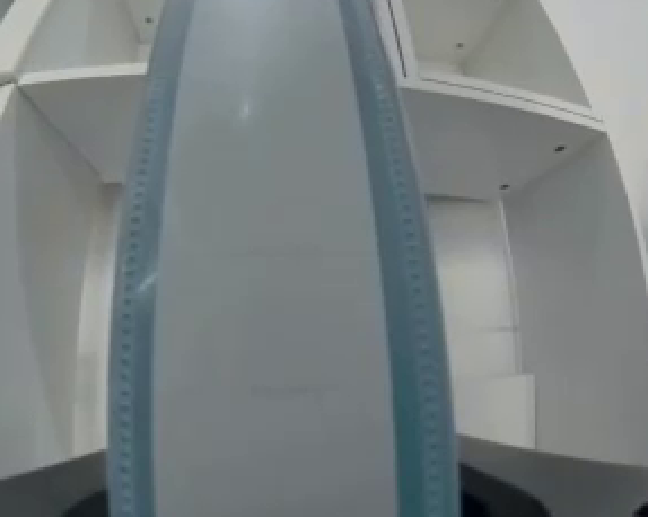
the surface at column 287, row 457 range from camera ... 0.070 metres
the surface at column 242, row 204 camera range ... 0.081 metres
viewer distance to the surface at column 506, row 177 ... 0.488 metres
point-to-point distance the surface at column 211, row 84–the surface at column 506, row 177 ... 0.515 metres
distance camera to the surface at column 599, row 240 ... 0.383 metres
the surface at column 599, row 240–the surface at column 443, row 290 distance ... 0.234 metres
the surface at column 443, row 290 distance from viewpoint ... 0.530 metres
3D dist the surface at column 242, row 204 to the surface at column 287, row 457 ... 0.060 metres
